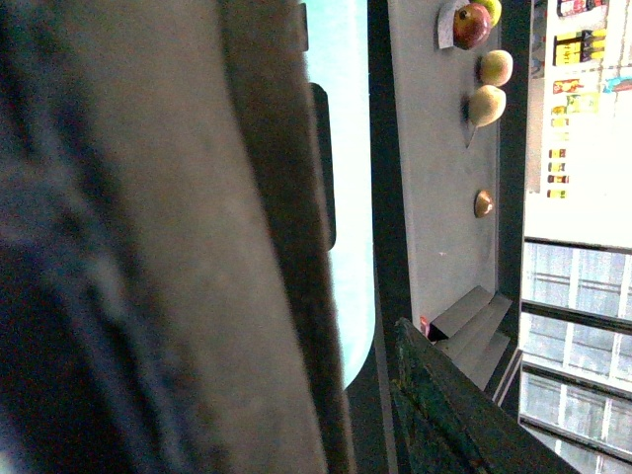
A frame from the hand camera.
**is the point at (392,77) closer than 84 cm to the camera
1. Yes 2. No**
1

